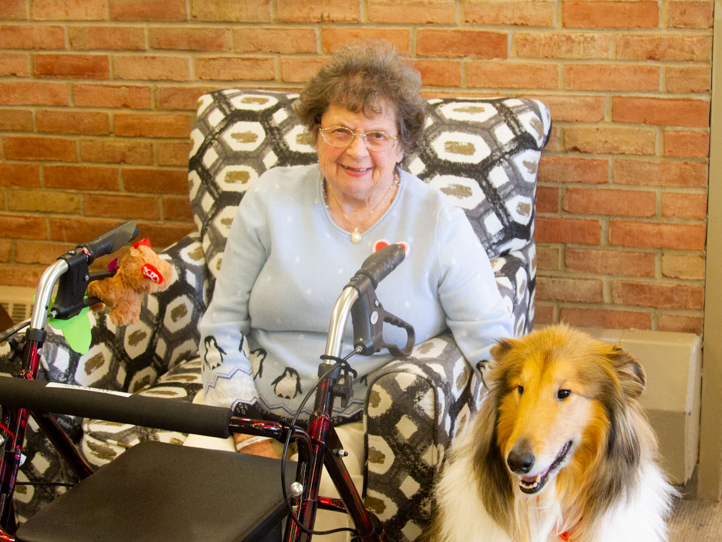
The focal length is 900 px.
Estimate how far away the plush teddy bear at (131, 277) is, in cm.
173.1
